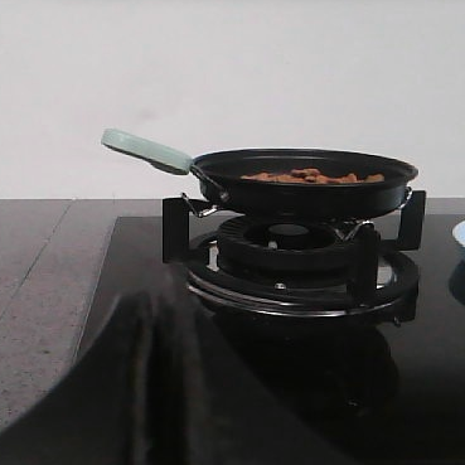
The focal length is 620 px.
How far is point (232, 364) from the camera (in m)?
0.092
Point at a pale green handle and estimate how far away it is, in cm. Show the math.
Pixel: (144, 149)
Opposite edges: (102, 133), (190, 168)
Apparent size = sqrt((190 - 102)^2 + (168 - 133)^2) = 95 px
Real size: about 6.3 cm
Distance from the camera = focal length * real size / apparent size = 620 * 6.3 / 95 = 41.1 cm
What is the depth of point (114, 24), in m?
0.701
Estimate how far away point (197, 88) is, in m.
0.721
